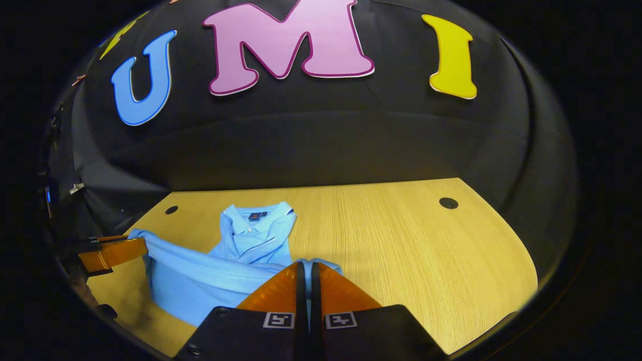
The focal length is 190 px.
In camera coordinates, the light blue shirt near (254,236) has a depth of 327 mm.
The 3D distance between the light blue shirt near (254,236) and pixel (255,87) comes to 349 mm.
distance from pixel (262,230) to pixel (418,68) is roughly 532 mm
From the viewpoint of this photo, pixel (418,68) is 289 mm away.
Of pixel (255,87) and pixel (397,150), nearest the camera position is pixel (255,87).
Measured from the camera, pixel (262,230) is 346 mm away.
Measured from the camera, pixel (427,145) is 406 mm away.
